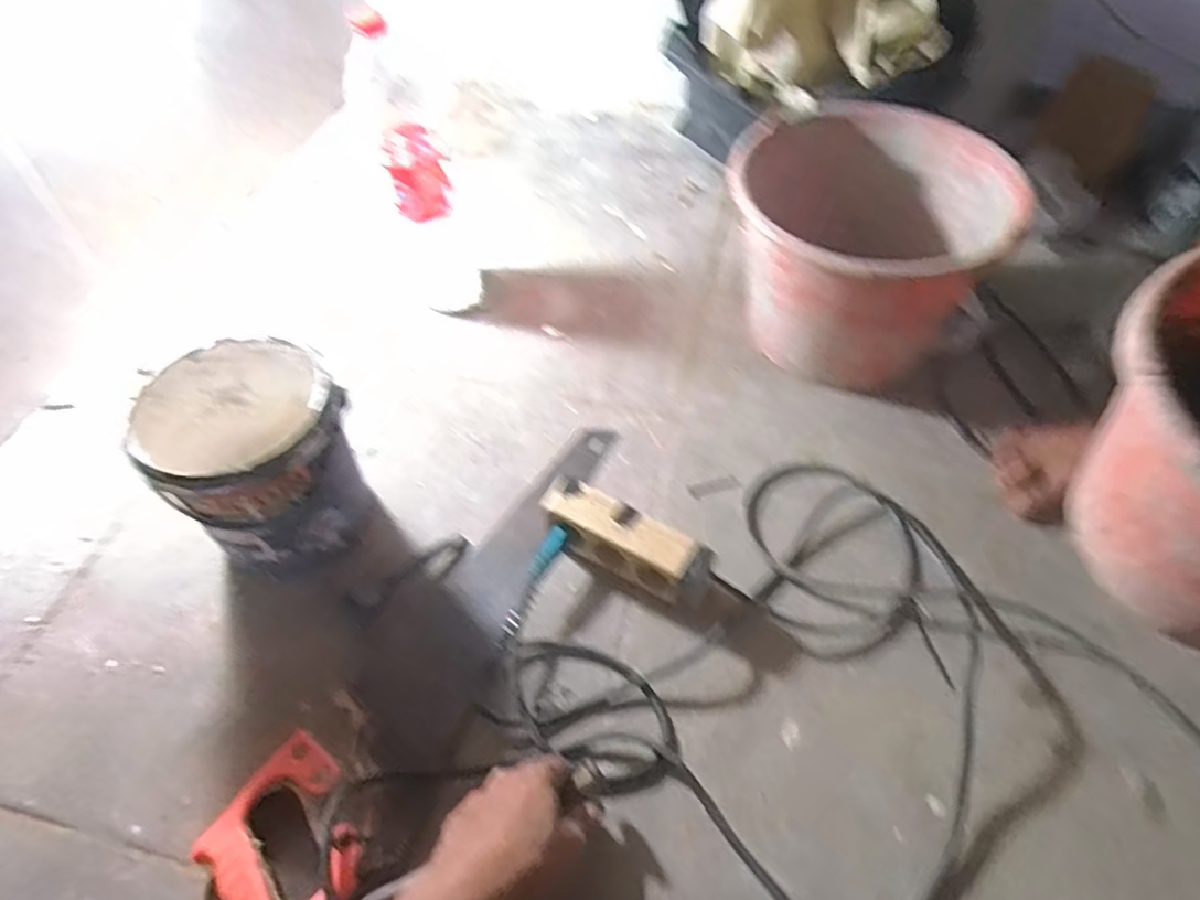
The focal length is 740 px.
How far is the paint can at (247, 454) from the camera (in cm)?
65.1
